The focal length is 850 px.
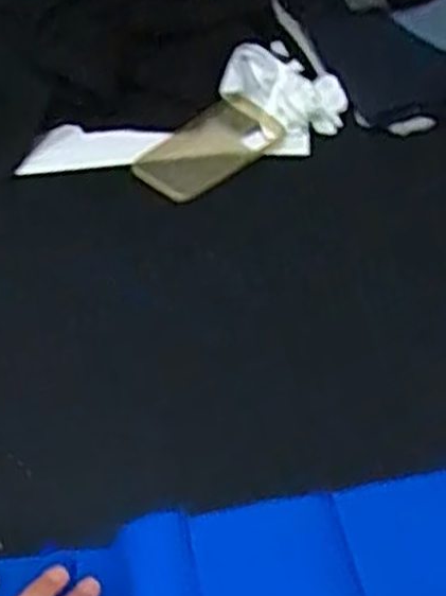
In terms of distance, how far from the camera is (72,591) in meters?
0.53

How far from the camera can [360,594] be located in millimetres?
546

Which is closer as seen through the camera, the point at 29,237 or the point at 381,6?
the point at 29,237

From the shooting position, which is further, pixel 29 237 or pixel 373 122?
pixel 373 122

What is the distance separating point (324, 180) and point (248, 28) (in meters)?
0.18

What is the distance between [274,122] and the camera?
91.8cm

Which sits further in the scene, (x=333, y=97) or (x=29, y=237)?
(x=333, y=97)

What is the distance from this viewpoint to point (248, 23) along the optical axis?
0.93 meters

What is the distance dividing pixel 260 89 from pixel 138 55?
0.15m

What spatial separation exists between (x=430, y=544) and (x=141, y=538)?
192 mm

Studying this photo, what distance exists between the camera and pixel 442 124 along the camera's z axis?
3.119 feet

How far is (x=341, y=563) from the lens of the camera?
550mm

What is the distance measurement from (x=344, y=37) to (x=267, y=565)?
63.6cm

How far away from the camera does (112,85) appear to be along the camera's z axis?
85.7 cm

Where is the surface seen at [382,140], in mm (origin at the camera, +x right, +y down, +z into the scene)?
(172, -169, 944)

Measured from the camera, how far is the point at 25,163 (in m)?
0.84

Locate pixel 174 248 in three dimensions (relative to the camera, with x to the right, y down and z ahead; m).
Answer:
(-0.050, -0.049, 0.866)

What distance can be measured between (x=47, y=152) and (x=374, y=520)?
498mm

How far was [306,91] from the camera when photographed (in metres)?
0.93

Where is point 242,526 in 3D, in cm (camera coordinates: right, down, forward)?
(1.2, 14.9, 54.8)

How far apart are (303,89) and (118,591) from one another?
0.59m
